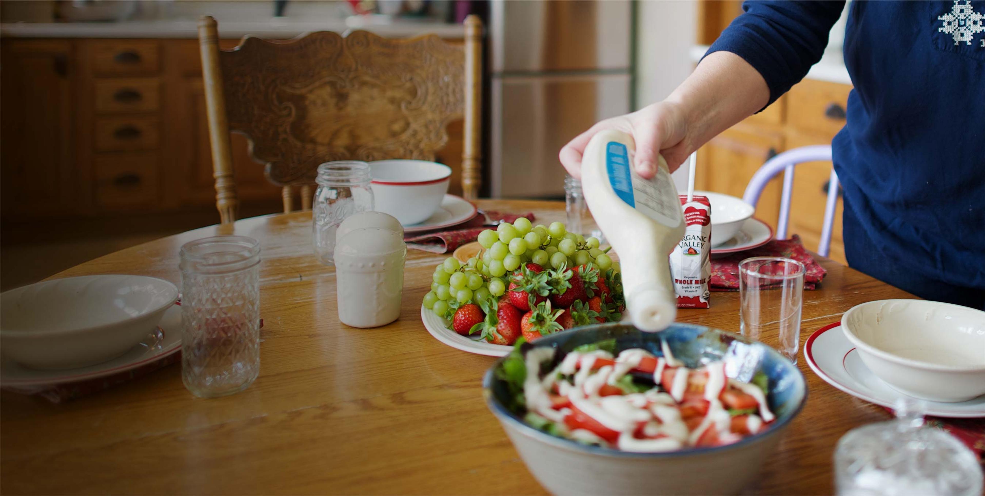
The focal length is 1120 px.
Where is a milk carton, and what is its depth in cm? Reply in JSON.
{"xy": [693, 255], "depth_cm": 117.3}
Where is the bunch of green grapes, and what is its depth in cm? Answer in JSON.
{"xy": [508, 261], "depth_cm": 112.6}
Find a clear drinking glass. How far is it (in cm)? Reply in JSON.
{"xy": [219, 315], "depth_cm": 101.8}
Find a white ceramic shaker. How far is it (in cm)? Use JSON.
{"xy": [369, 277], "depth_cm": 113.4}
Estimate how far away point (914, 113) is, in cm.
143.5
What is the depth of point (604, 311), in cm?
111.8
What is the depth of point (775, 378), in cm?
87.3
